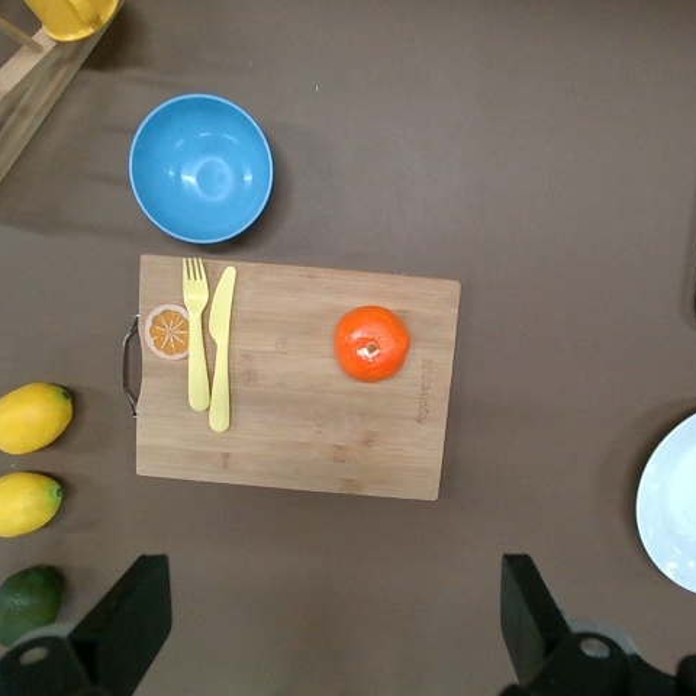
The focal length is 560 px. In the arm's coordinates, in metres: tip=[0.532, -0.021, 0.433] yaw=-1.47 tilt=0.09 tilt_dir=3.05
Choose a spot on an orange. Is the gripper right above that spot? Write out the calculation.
Orange: pixel (373, 342)
Spot straight below the gripper: (369, 348)
Gap right in the picture ≈ 0.005 m
Gap up in the picture ≈ 0.006 m
Picture right, in the arm's axes = (cos(yaw), sin(yaw)) = (cos(-1.47), sin(-1.47)) = (0.101, -0.995)
Picture up, in the arm's axes = (-sin(yaw), cos(yaw)) = (0.995, 0.101)
Move = gap right × picture right + gap up × picture up = 0.005 × (0.101, -0.995) + 0.006 × (0.995, 0.101) = (0.006, -0.004) m
Target = tip + move = (0.532, -0.021) + (0.006, -0.004) = (0.538, -0.025) m
Distance to move = √(0.006² + (-0.004)²) = 0.007 m
Lined up (within 0.02 m)? 0.007 < 0.02, so yes
